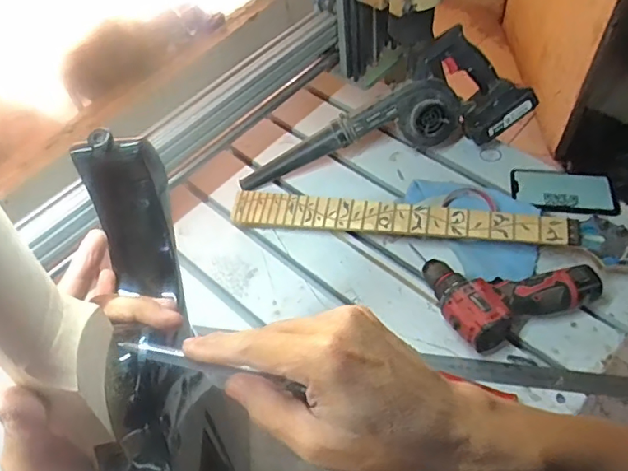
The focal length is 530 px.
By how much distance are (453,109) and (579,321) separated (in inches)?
14.33

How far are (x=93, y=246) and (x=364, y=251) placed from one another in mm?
517

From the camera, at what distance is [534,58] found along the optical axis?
1891 mm

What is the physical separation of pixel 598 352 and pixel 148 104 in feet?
2.91

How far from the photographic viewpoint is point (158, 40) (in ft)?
3.35

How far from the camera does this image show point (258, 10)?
43.99 inches

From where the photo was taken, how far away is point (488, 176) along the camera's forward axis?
2.788 feet

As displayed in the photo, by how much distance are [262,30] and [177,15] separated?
18.8 cm

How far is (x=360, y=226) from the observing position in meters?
0.78

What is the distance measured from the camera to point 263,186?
866mm

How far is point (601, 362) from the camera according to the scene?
25.92 inches

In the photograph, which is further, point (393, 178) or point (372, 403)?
point (393, 178)

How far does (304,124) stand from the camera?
95.9 centimetres

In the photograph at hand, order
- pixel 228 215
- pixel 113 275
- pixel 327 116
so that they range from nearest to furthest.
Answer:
pixel 113 275, pixel 228 215, pixel 327 116

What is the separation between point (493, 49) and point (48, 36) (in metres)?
1.59

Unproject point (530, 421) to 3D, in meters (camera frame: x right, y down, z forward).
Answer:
(0.124, 0.106, 0.302)

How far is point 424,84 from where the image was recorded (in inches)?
31.72

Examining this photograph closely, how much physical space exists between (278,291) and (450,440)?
0.51 metres

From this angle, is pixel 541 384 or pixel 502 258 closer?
pixel 541 384

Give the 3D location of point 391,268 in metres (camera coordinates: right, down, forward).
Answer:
(0.114, 0.048, 0.775)

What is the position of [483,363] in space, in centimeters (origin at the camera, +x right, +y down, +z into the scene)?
(22.1, 16.7, 68.6)

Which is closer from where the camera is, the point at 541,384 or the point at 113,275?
the point at 113,275

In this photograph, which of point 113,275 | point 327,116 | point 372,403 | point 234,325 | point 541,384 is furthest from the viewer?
point 327,116
